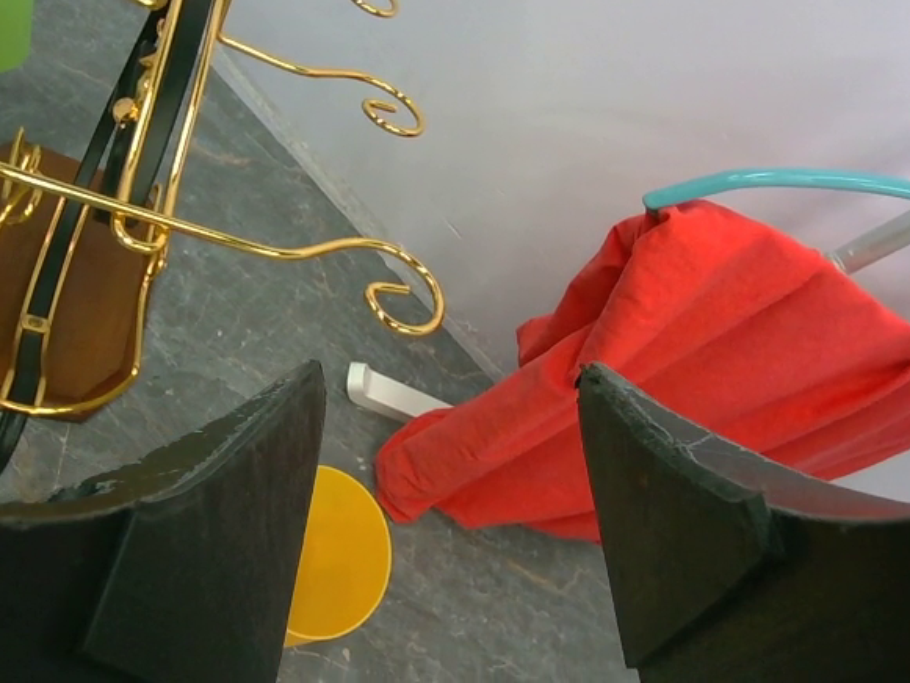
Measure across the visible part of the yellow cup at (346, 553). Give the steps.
True span ≈ 7.6 cm
Edges: (331, 638), (360, 485)
Apparent span = √((360 − 331)² + (638 − 485)²) = 156 px
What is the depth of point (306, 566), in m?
0.36
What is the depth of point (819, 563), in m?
0.05
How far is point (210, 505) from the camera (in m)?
0.08
